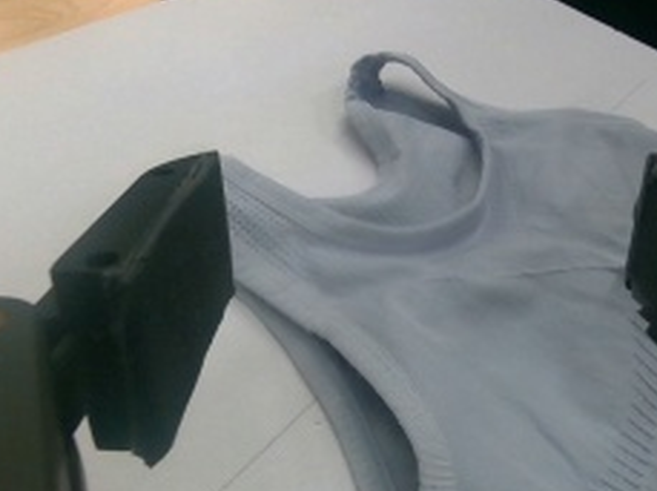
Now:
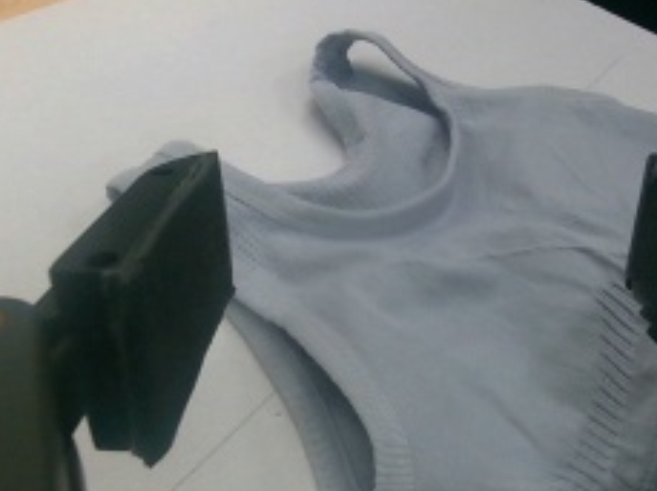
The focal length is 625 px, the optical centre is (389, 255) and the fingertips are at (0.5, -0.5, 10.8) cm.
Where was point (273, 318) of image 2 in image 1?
[315, 330]
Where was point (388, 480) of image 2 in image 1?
out of view
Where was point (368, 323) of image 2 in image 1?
[409, 336]
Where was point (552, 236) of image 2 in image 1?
[585, 256]
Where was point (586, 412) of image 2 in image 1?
[620, 429]
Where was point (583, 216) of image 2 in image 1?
[615, 237]
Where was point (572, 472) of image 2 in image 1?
[606, 489]
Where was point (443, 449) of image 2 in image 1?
[482, 460]
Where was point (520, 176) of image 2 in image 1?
[551, 196]
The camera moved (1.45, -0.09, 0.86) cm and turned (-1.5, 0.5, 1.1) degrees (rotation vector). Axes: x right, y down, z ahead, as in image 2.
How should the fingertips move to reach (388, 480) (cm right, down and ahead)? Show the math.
Match in image 1: out of view, so can't triangulate
Estimated depth: about 22.0 cm
Right of the camera = (x - centre x) * depth / focal length = (388 - 389) * 22.0 / 625 = 0.0 cm
Down from the camera = (y - centre y) * depth / focal length = (480 - 255) * 22.0 / 625 = 7.9 cm
Offset = (right, down, depth) - fingertips = (0.0, 7.9, 22.0) - (0.5, -0.5, 10.8) = (-0.5, 8.4, 11.2) cm
Would closing now pinch that exact spot? no
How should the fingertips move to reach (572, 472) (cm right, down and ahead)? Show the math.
Match in image 1: (606, 489)
Lens distortion: small
Without the rotation = (606, 489) rotated by (1.5, -0.5, -1.1) degrees = (602, 466)
Disparity in x = 602 - 572 = 30 px
Pixels from centre = 602 - 389 = 213 px
Depth = (focal length * move right - pixels from centre * move ahead) / disparity = (625 * 1.45 - 213 * 0.86) / 30 = (906.25 - 183.18) / 30 = 723.07 / 30 = 24.1 cm
Right of the camera = (x - centre x) * depth / focal length = (572 - 389) * 24.1 / 625 = 7.1 cm
Down from the camera = (y - centre y) * depth / focal length = (472 - 255) * 24.1 / 625 = 8.4 cm
Offset = (right, down, depth) - fingertips = (7.1, 8.4, 24.1) - (0.5, -0.5, 10.8) = (6.6, 8.9, 13.3) cm
Would closing now pinch that exact spot? no
